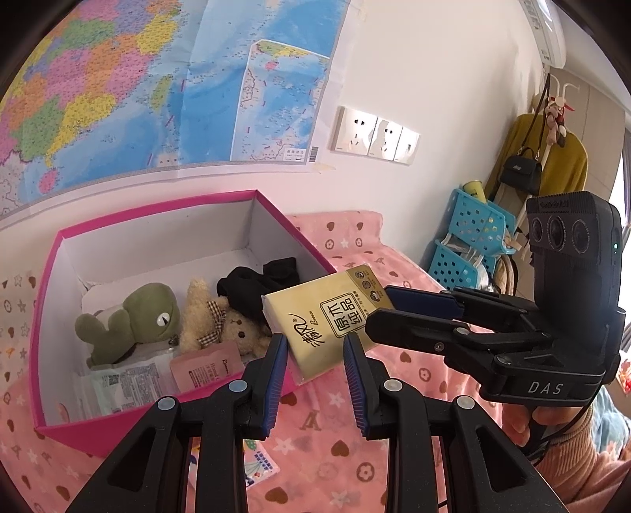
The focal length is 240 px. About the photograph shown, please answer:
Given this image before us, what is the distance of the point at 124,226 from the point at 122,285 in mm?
89

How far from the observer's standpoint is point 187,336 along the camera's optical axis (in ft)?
0.681

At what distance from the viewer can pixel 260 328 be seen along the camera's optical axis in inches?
9.27

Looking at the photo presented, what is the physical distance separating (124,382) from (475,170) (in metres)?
1.108

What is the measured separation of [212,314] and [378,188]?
1.449ft

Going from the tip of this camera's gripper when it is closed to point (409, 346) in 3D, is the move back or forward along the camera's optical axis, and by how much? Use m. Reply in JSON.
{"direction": "back", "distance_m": 0.022}

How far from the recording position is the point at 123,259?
25.1 cm

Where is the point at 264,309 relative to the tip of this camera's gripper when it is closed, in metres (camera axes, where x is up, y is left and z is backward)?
(0.017, 0.030, -0.006)

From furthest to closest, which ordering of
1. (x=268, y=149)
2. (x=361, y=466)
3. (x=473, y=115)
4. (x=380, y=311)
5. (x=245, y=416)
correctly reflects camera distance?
(x=473, y=115), (x=268, y=149), (x=361, y=466), (x=380, y=311), (x=245, y=416)

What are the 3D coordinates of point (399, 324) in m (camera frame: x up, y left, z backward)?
(-0.023, -0.040, -0.112)

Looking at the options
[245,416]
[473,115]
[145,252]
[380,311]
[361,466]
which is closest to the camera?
[245,416]

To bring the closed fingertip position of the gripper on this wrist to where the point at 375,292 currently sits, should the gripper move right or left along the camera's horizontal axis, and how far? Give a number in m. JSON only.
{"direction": "right", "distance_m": 0.037}

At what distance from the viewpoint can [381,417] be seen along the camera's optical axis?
0.067 meters

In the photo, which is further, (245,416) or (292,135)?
(292,135)

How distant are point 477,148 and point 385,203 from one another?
51.5 cm

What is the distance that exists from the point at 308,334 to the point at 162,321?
0.560ft

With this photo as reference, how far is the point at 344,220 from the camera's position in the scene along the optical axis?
1.570 ft

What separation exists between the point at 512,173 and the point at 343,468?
1.191 meters

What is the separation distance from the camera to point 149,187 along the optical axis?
25.0 centimetres

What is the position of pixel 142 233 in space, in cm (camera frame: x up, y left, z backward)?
(5.7, 22.5, -25.2)

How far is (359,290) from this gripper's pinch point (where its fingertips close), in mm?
40

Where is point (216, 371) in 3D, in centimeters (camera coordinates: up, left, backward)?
(-8.5, 9.1, -19.5)

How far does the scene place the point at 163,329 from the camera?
0.205m

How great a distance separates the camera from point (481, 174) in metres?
0.782

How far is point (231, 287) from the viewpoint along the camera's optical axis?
0.231m

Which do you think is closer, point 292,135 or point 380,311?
point 380,311

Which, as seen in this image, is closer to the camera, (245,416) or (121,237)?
(245,416)
